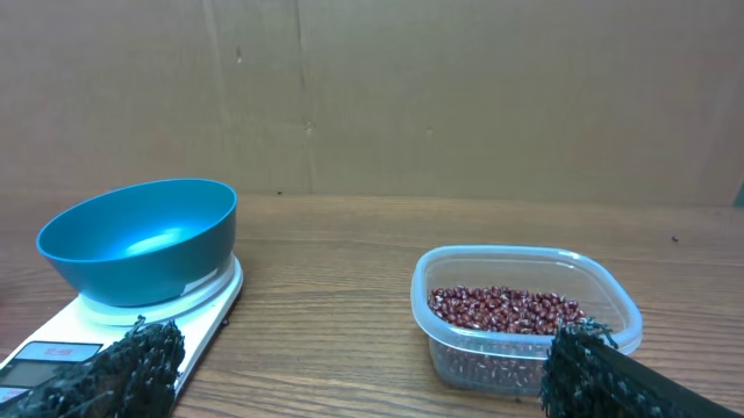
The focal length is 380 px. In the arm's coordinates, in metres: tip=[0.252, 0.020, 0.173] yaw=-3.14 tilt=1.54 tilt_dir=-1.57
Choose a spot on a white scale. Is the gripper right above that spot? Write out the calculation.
White scale: at (91, 324)
Where the gripper would land: below the image
Gap right in the image: about -0.253 m
Gap up in the image: about 0.182 m
Image right, in the arm's axes = (cos(yaw), sin(yaw)) = (cos(-3.14), sin(-3.14)) = (-1.000, -0.002)
Image up, in the arm's axes = (-sin(yaw), cos(yaw)) = (0.002, -1.000)
Move = gap right * image right + gap up * image up = -0.253 * (-1.000, -0.002) + 0.182 * (0.002, -1.000) = (0.253, -0.181) m
New position = tip + move = (0.252, 0.020) + (0.253, -0.181) = (0.505, -0.161) m
Length of the move = sqrt(0.253^2 + (-0.181)^2) = 0.311 m
Lined up (within 0.02 m)? 0.311 >= 0.02, so no
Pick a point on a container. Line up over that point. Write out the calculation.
Container: at (486, 361)
Where the gripper would land: below the image
Gap right in the image: about 0.077 m
Gap up in the image: about 0.114 m
Image right, in the arm's axes = (cos(yaw), sin(yaw)) = (cos(-3.14), sin(-3.14)) = (-1.000, -0.002)
Image up, in the arm's axes = (-sin(yaw), cos(yaw)) = (0.002, -1.000)
Move = gap right * image right + gap up * image up = 0.077 * (-1.000, -0.002) + 0.114 * (0.002, -1.000) = (-0.077, -0.114) m
New position = tip + move = (0.252, 0.020) + (-0.077, -0.114) = (0.175, -0.094) m
Length of the move = sqrt((-0.077)^2 + (-0.114)^2) = 0.138 m
Lined up before the move (within 0.02 m)? 0.138 >= 0.02, so no
